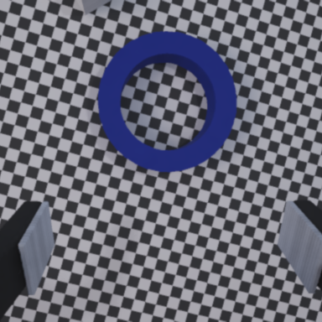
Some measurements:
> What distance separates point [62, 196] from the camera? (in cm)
About 25.1 centimetres from the camera.
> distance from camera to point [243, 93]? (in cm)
I'd estimate 27.0 centimetres.
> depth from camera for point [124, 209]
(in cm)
Roughly 25.8 centimetres.
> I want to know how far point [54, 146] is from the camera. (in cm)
Point [54, 146] sits about 24.9 centimetres away.
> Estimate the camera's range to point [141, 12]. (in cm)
Approximately 25.6 centimetres.
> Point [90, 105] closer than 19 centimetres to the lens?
nope
